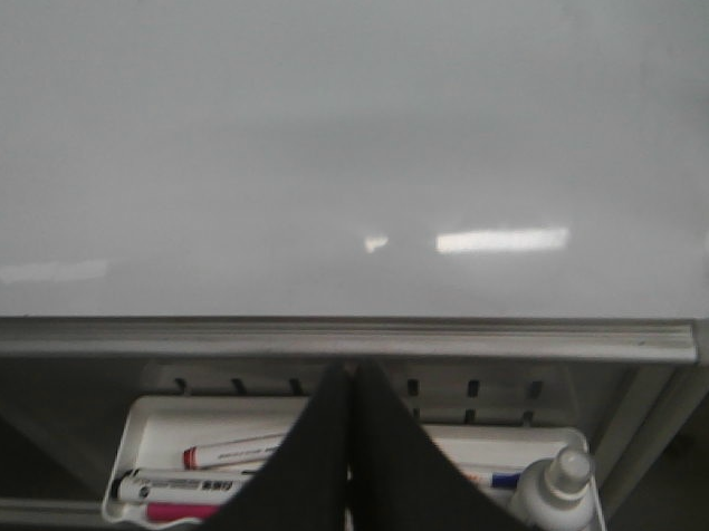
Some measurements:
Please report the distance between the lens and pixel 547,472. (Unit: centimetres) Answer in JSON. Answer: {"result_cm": 29}
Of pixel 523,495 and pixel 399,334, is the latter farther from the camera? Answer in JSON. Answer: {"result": false}
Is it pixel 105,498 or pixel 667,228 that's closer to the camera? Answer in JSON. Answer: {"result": "pixel 667,228"}
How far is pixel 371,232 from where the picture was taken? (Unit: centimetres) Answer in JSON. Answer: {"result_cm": 25}
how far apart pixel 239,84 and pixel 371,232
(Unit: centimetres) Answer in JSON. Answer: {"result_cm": 9}
